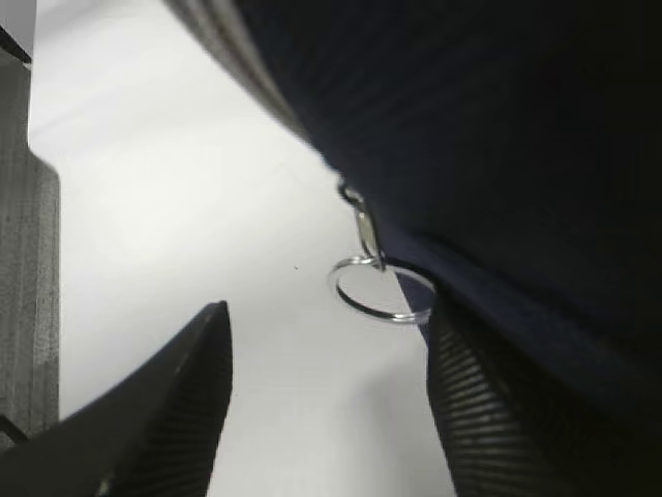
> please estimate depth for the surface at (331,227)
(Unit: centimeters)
Roughly 21.9 centimeters from the viewpoint.
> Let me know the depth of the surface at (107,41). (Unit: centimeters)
Around 38.1 centimeters.
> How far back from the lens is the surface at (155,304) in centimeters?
22.2 centimeters or so.
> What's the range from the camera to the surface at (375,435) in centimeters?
16.4 centimeters, roughly.
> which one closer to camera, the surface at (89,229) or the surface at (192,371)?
The surface at (192,371) is the nearer one.
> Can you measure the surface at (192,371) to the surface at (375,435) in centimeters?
~9.3 centimeters
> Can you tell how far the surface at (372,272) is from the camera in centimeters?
Its depth is about 20.0 centimeters.
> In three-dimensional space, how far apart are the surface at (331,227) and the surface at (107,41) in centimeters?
The distance is about 27.1 centimeters.
